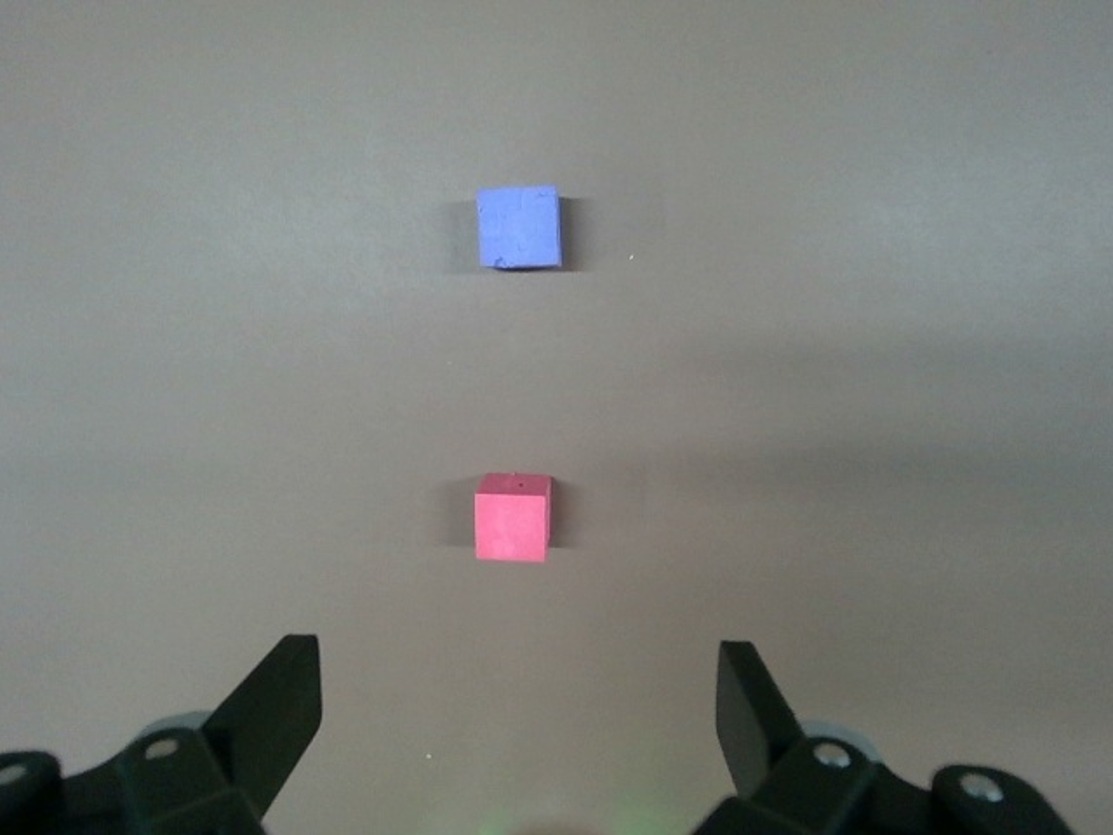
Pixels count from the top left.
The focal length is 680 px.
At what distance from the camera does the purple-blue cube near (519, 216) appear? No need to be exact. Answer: About 51 cm
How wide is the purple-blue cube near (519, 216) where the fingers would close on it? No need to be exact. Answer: About 6 cm
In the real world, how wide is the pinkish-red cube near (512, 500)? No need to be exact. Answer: About 6 cm
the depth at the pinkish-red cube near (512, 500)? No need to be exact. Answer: About 57 cm
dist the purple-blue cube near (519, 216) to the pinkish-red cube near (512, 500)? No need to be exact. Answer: About 23 cm
